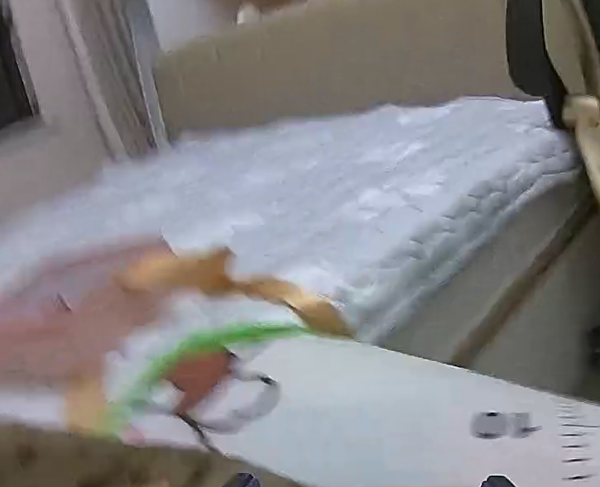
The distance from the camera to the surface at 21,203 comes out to 2.5 m.
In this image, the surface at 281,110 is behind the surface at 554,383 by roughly 0.8 m.
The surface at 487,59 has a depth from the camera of 1.3 m.
